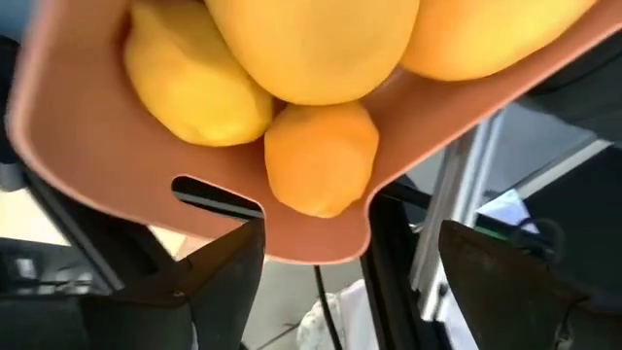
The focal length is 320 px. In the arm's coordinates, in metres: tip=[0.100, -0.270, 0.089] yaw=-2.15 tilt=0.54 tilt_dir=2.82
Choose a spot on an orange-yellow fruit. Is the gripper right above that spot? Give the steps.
Orange-yellow fruit: pixel (321, 139)
Going straight down, the gripper lands at: (326, 165)
Offset right in the picture: about -0.001 m
Offset up in the picture: about 0.009 m
Picture right, in the arm's axes = (cos(yaw), sin(yaw)) = (cos(-2.15), sin(-2.15)) = (-0.547, -0.837)
Picture up, in the arm's axes = (-sin(yaw), cos(yaw)) = (0.837, -0.547)
Move = offset right * picture right + offset up * picture up = -0.001 * (-0.547, -0.837) + 0.009 * (0.837, -0.547) = (0.008, -0.004) m
Target = tip + move = (0.100, -0.270) + (0.008, -0.004) = (0.108, -0.274) m
Distance to move = sqrt(0.008^2 + (-0.004)^2) = 0.009 m
Lined up (within 0.02 m)? 0.009 < 0.02, so yes
